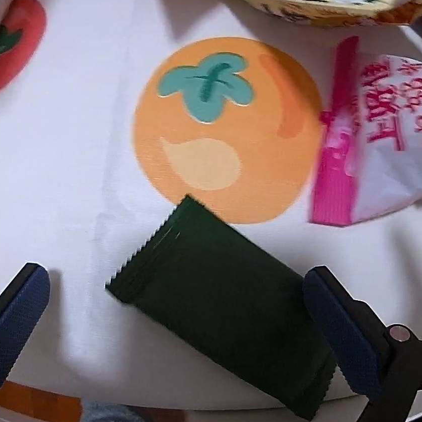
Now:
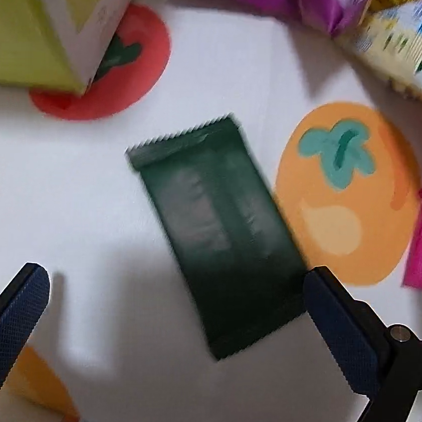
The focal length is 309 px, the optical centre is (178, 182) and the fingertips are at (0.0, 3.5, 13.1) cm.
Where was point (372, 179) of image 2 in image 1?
[251, 107]
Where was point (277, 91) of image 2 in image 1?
[137, 40]
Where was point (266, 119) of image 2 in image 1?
[124, 67]
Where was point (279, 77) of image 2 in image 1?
[139, 28]
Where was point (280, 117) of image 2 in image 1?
[139, 64]
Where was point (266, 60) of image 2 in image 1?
[128, 16]
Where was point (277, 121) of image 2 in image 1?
[136, 70]
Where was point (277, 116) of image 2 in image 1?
[136, 63]
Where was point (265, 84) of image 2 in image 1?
[128, 40]
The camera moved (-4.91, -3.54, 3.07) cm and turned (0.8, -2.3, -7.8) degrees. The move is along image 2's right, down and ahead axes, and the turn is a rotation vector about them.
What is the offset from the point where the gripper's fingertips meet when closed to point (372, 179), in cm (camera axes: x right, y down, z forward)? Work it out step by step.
In image 1: (251, 107)
Lens distortion: too large to triangulate
Estimated depth ≈ 13.7 cm
Right of the camera ≈ 10.1 cm
Down from the camera ≈ -0.1 cm
From the fingertips = (right, down, depth) - fingertips = (10.1, -0.1, 13.7) - (0.0, 3.5, 13.1) = (10.1, -3.6, 0.6) cm
Would closing now pinch that exact spot? no
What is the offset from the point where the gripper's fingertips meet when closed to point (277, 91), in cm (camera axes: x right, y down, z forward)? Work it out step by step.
In image 1: (137, 40)
Lens distortion: too large to triangulate
Estimated depth ≈ 14.2 cm
Right of the camera ≈ 4.9 cm
Down from the camera ≈ -4.5 cm
From the fingertips = (right, down, depth) - fingertips = (4.9, -4.5, 14.2) - (0.0, 3.5, 13.1) = (4.9, -8.0, 1.1) cm
Would closing now pinch that exact spot? no
